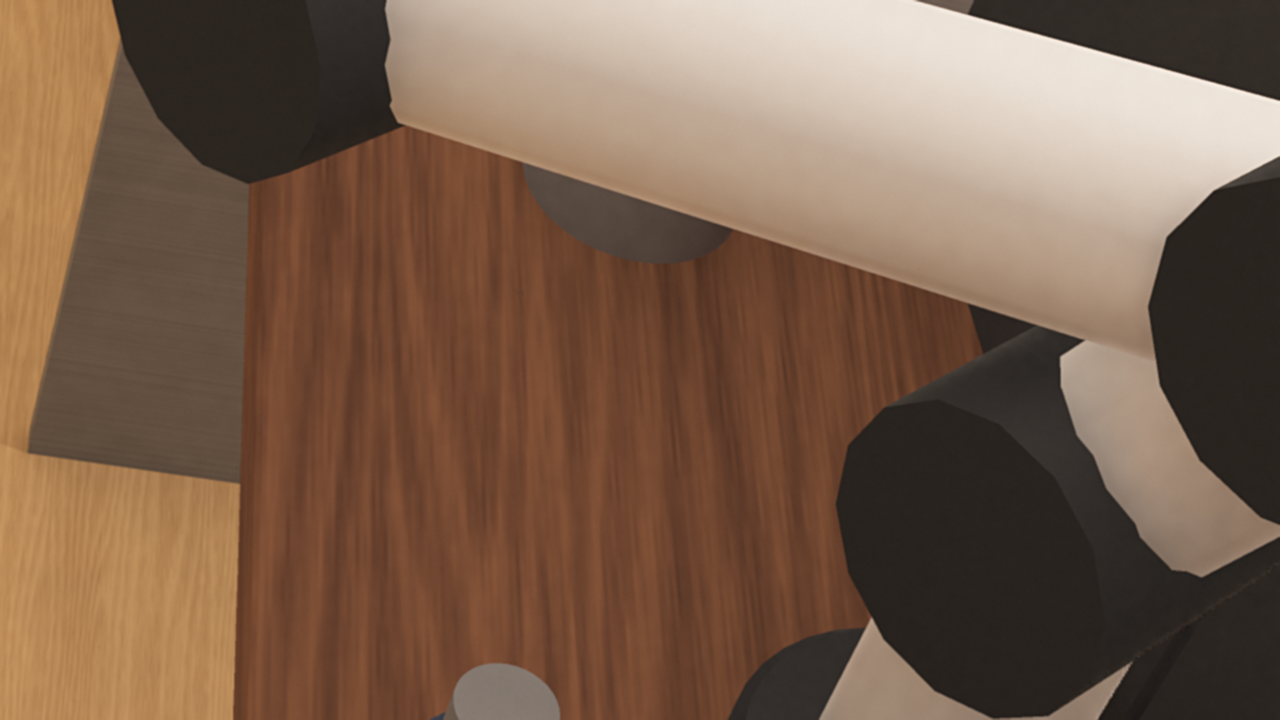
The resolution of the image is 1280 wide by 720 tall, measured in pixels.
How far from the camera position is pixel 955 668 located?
0.959 metres

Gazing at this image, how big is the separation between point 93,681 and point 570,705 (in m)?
0.873

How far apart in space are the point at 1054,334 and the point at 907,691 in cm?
11.8

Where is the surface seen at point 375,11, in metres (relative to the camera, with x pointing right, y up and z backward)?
(-0.074, 0.097, -0.957)

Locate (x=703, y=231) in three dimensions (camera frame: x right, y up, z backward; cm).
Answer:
(2.3, 4.7, -124.5)

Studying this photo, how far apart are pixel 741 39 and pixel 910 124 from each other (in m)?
0.056

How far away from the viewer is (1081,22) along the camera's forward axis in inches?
47.41

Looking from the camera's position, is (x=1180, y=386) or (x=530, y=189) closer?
(x=1180, y=386)

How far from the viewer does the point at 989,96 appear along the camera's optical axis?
0.883 meters

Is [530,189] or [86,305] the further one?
[86,305]

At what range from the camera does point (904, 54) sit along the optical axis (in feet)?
2.942

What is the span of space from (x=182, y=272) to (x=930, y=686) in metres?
1.016

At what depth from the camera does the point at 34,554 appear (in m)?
1.966

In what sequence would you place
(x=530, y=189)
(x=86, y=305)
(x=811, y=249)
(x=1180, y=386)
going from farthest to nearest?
(x=86, y=305) > (x=530, y=189) > (x=811, y=249) > (x=1180, y=386)

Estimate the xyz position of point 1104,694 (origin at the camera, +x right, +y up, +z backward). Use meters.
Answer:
(0.135, -0.097, -0.994)

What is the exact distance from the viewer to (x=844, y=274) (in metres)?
1.273

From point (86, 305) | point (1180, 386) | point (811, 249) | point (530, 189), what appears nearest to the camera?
point (1180, 386)

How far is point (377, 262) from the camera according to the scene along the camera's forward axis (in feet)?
3.962

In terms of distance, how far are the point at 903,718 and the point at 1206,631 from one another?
14.1 centimetres

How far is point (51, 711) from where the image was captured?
189.3 cm

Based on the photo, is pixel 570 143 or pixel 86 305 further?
pixel 86 305

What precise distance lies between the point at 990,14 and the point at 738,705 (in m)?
0.333

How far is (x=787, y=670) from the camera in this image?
1081 millimetres
